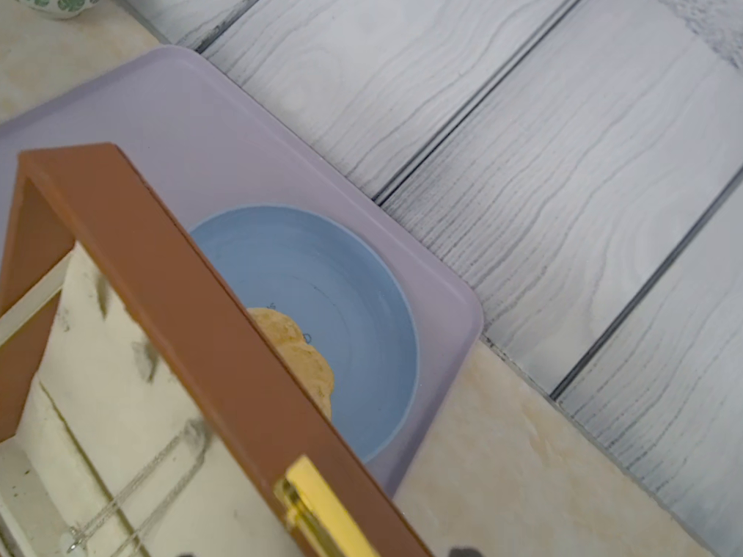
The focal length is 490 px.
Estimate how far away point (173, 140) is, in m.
0.42
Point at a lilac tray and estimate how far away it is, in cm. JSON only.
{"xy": [216, 154], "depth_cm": 42.3}
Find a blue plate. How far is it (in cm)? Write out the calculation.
Location: (294, 264)
Edge pixels: (254, 206), (408, 409)
Size in pixels = sqrt((408 - 254)^2 + (409 - 206)^2) = 255 px
Actual size: about 18.3 cm
Distance from the camera = focal length * actual size / size in pixels = 490 * 18.3 / 255 = 35.2 cm
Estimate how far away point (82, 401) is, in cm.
18.1
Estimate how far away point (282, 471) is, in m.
0.11
